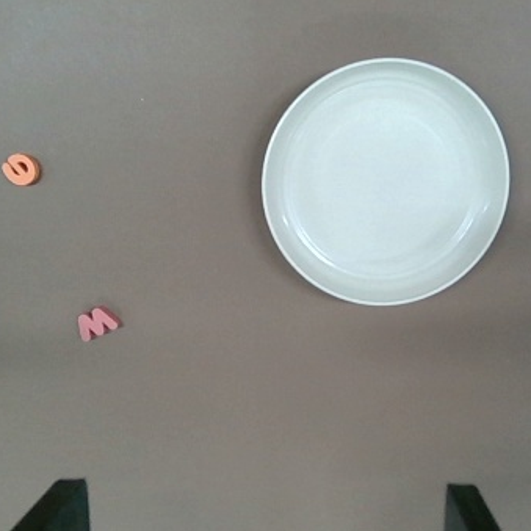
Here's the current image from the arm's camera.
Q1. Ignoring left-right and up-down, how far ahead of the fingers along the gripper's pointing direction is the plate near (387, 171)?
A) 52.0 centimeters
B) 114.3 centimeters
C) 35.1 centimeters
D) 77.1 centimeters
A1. C) 35.1 centimeters

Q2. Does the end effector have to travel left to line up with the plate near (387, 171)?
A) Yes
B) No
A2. B) No

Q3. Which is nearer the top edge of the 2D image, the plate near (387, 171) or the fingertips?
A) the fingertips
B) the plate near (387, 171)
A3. B) the plate near (387, 171)

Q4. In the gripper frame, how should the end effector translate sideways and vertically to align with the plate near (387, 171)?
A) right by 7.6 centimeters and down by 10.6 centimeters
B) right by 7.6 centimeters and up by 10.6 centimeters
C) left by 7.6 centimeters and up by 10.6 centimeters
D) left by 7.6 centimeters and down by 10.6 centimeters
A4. B) right by 7.6 centimeters and up by 10.6 centimeters

